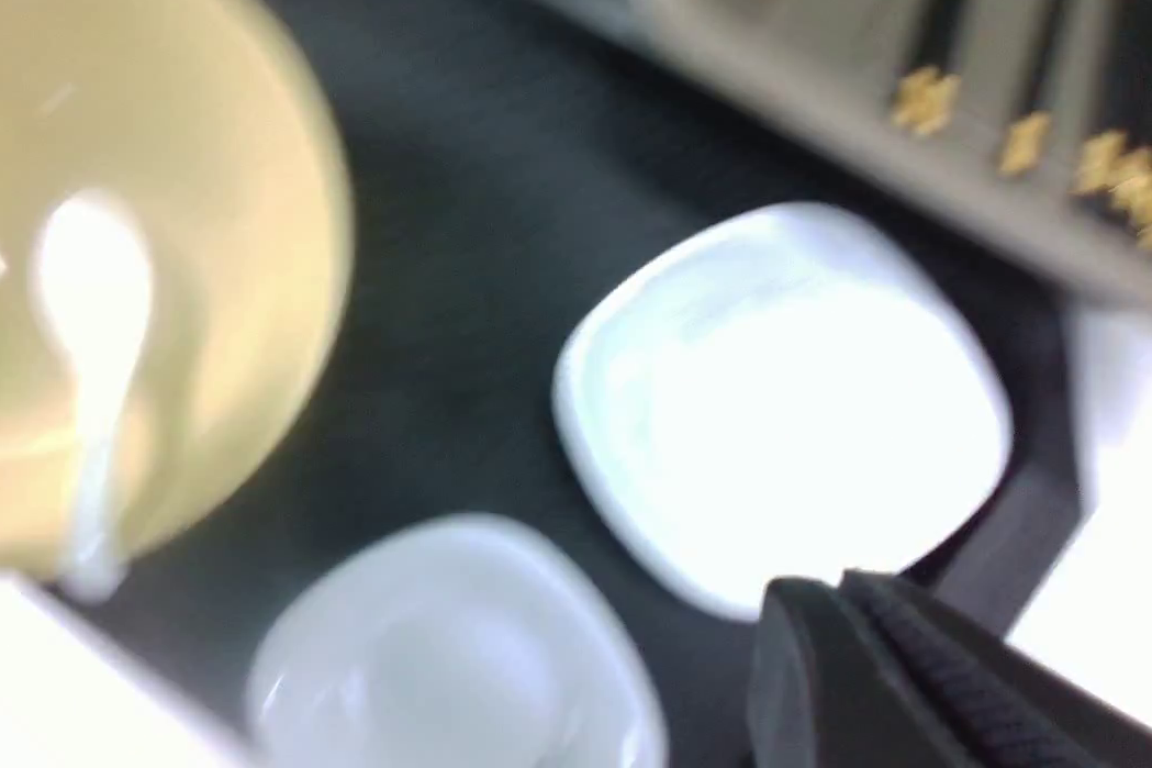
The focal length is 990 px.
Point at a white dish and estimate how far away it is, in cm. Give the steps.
Position in the image: (781, 403)
Opposite edges: (609, 524), (948, 303)
Size in pixels = √((948 − 609)² + (524 − 303)²) = 405 px
Real size ≈ 13.3 cm
Distance = focal length × real size ÷ size in pixels = 990 × 13.3 ÷ 405 = 32.5 cm
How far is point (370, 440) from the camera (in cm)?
36.9
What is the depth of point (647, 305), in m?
0.346
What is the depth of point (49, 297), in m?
0.332
